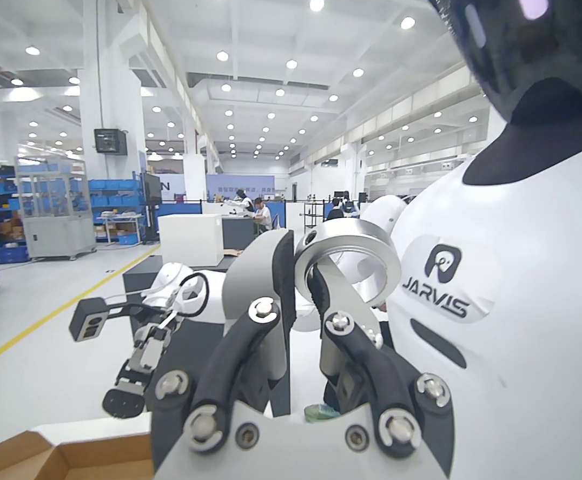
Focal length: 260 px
The spot at (152, 291) lies at roughly 0.48 meters from the camera.
The spot at (81, 296) lies at roughly 3.36 meters from the camera.
The spot at (343, 285) lies at roughly 0.11 meters from the camera.
The spot at (556, 440) lies at roughly 0.13 meters from the camera.
The spot at (75, 289) lies at roughly 3.58 meters from the camera.
